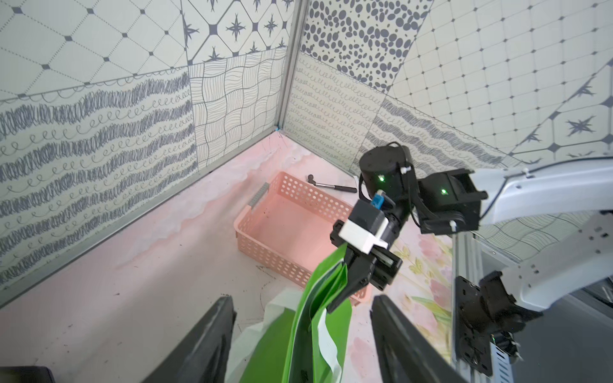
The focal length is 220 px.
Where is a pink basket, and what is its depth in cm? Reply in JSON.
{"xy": [284, 226], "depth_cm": 55.7}
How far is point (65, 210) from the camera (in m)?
0.375
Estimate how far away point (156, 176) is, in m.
0.506
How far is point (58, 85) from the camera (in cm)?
29.2
